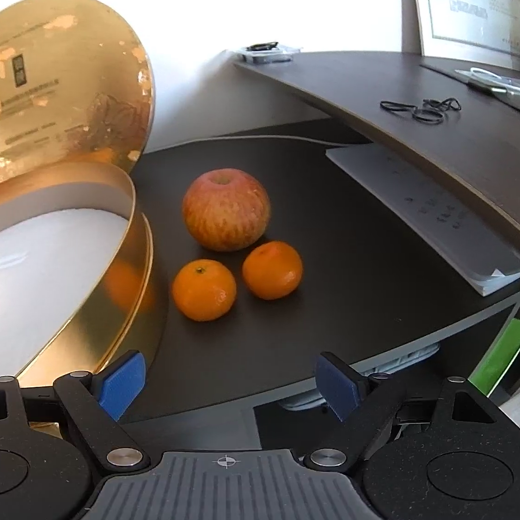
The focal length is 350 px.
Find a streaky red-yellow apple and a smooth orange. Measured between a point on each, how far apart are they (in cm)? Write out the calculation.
Streaky red-yellow apple: pixel (226, 209), depth ≈ 27.9 cm
Smooth orange: pixel (203, 289), depth ≈ 24.8 cm
Gap across the image ≈ 6.6 cm
Depth gap = 27.9 - 24.8 = 3.1 cm
Straight-line distance = √(gap across the image² + depth gap²) = √(6.6² + 3.1²) = 7.3 cm
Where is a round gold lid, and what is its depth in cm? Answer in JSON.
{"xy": [52, 82], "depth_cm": 36.2}
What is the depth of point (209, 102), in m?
0.520
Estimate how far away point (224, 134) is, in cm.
56.3
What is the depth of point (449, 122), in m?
0.184
